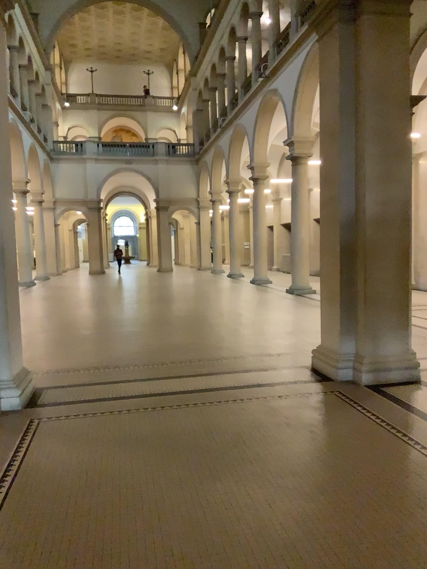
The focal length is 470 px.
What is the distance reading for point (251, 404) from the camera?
14.9 feet

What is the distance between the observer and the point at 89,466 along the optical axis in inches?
131

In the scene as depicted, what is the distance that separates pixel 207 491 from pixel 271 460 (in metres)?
0.61

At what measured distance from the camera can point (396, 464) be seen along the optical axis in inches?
128

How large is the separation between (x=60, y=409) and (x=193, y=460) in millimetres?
1677

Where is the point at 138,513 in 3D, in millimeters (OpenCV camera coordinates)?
(-433, 1365, 2744)

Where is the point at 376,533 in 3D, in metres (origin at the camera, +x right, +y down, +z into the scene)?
(0.86, 1.34, 2.49)

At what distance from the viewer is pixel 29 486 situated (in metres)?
3.07

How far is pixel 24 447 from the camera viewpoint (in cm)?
365

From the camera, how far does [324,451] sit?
3.49 m

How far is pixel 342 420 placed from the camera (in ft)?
13.4

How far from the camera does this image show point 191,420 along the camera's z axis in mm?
4195

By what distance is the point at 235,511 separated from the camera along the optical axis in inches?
108

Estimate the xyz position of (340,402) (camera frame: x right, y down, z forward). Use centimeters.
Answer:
(122, 119, 452)
